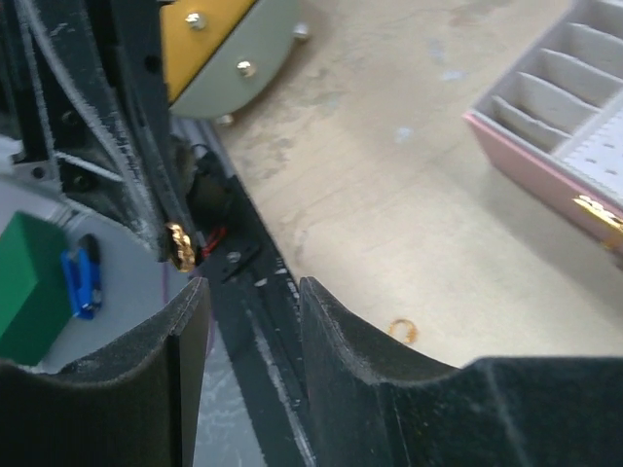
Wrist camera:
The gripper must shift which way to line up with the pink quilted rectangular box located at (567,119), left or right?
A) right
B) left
A
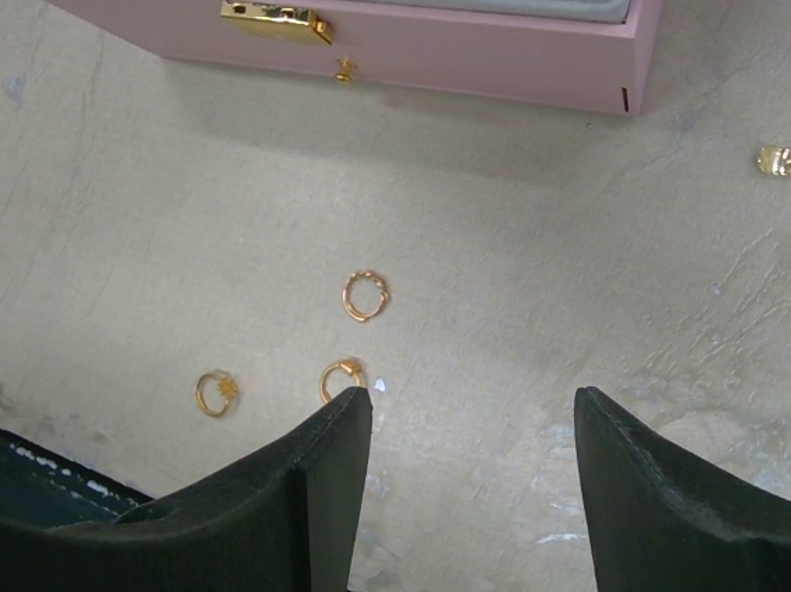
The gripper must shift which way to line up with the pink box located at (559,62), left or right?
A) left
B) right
B
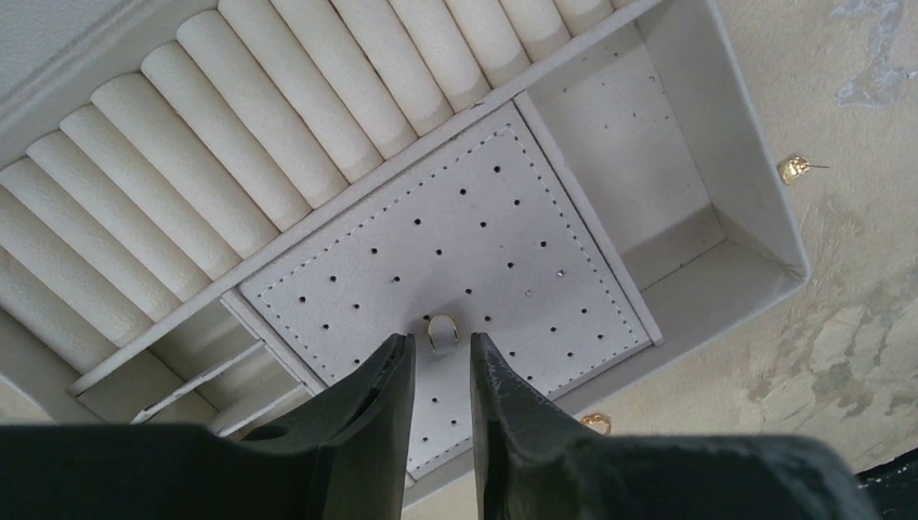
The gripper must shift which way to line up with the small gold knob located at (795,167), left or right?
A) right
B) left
A
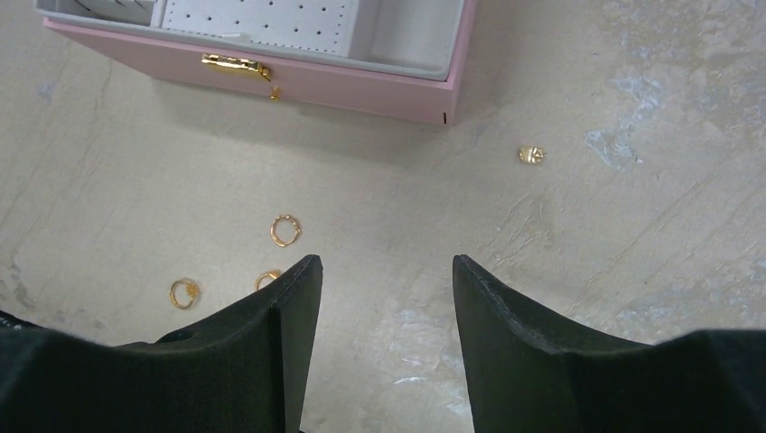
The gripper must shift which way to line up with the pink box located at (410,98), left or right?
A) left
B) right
B
